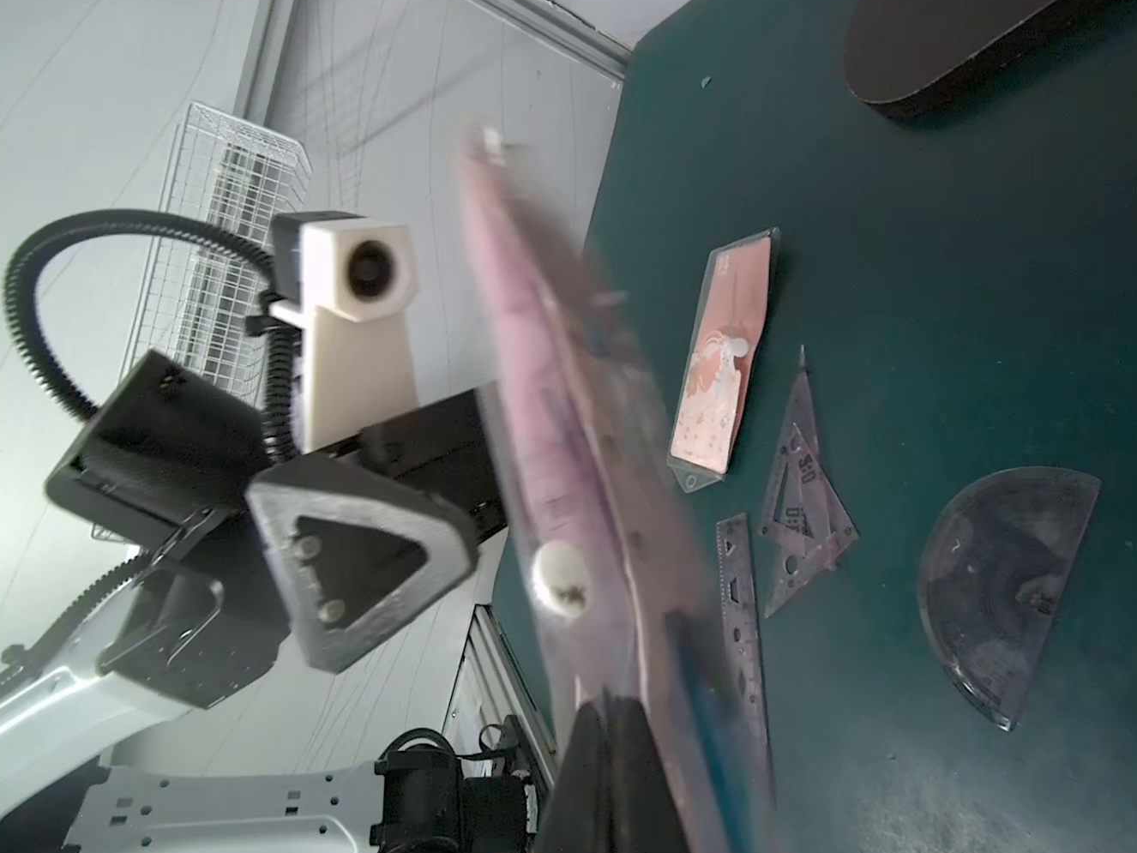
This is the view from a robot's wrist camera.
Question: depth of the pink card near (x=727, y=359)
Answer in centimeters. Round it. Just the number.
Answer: 41

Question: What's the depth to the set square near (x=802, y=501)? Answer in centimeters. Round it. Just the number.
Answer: 34

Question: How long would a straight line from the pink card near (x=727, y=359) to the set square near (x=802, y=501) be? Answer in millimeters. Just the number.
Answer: 115

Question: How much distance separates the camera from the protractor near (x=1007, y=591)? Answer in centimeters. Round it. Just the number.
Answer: 24

